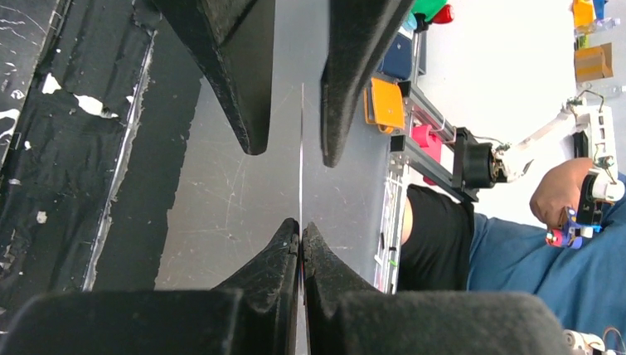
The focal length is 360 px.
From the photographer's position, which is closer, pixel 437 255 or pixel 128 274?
pixel 128 274

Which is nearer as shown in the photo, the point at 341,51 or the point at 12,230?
the point at 341,51

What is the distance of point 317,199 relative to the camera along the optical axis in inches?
19.13

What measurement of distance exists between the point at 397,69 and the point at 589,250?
0.66 m

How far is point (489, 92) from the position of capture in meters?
1.50

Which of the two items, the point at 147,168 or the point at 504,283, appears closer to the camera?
the point at 147,168

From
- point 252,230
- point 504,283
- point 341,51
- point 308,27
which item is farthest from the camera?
point 504,283

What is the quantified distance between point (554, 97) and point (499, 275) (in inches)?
60.57

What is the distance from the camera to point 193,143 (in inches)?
13.29

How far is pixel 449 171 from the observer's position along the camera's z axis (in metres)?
0.84

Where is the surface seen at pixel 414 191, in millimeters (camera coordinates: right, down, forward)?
(231, 31, 825)

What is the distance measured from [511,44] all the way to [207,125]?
5.634 ft

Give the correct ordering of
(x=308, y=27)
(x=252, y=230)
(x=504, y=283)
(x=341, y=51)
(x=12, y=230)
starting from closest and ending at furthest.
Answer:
(x=341, y=51) < (x=12, y=230) < (x=252, y=230) < (x=308, y=27) < (x=504, y=283)

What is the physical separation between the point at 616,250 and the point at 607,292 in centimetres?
9.8

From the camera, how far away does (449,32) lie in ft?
4.33

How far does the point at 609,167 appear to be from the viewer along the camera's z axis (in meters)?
0.61

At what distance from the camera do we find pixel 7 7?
0.23m

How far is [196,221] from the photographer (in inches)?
13.37

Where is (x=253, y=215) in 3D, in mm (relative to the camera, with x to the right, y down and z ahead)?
(-66, 42, 395)

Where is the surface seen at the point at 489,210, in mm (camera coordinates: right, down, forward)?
(539, 100, 1101)

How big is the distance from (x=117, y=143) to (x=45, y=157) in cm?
5.1

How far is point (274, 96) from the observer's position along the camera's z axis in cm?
42.5

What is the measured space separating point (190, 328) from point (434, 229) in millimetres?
851
